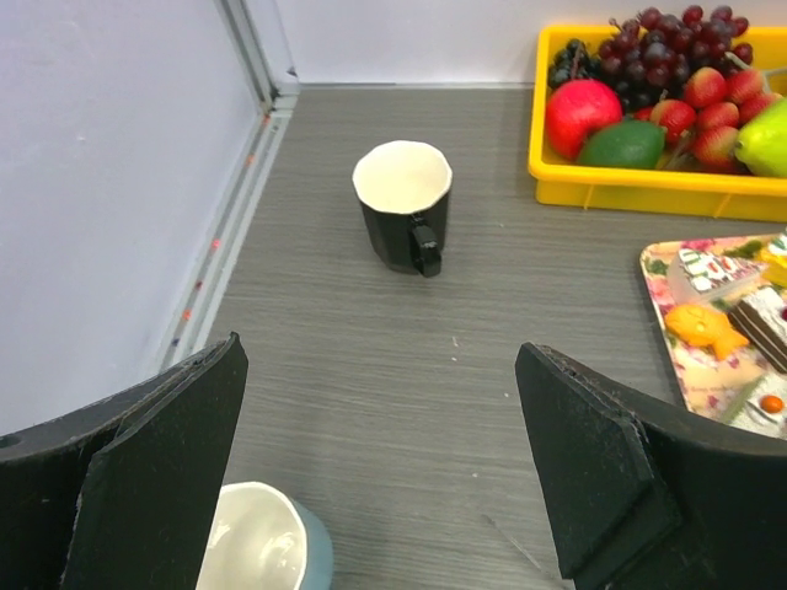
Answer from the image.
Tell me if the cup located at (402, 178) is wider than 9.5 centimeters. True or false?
False.

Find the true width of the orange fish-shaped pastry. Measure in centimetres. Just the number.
3.5

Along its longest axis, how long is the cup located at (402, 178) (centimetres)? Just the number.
11.8

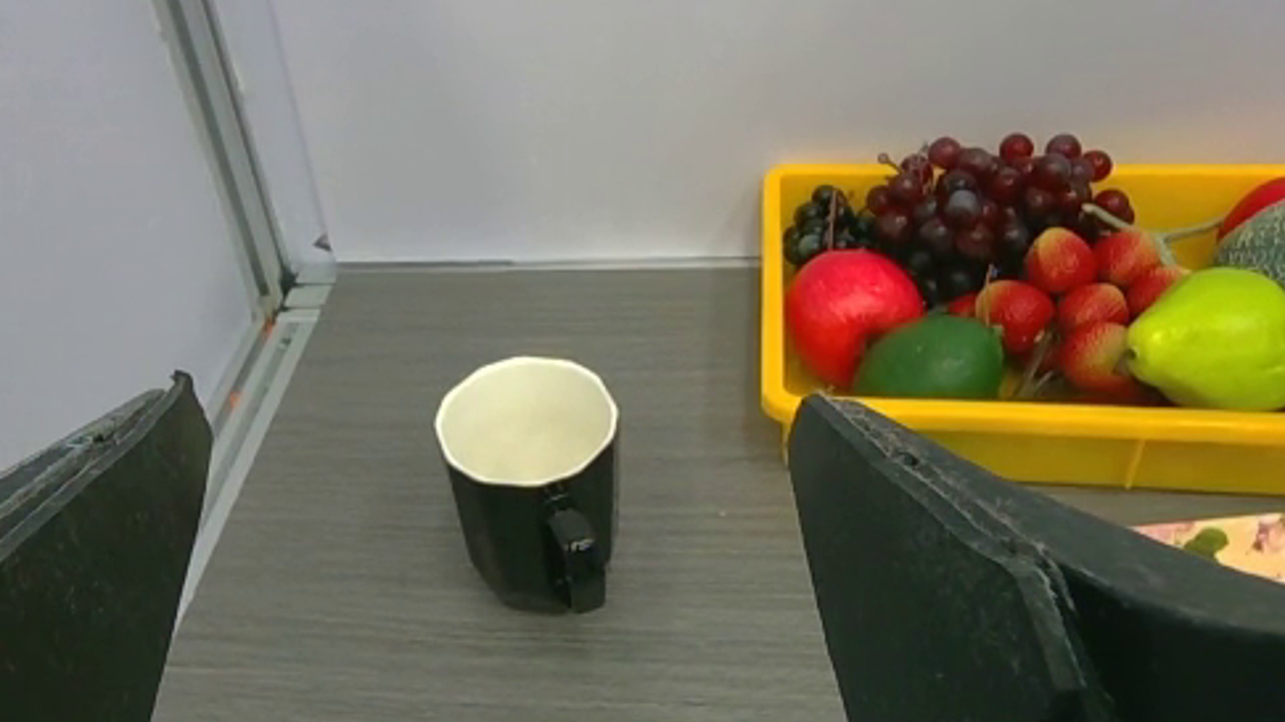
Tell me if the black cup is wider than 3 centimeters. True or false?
True.

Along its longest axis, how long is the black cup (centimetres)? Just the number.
11.9

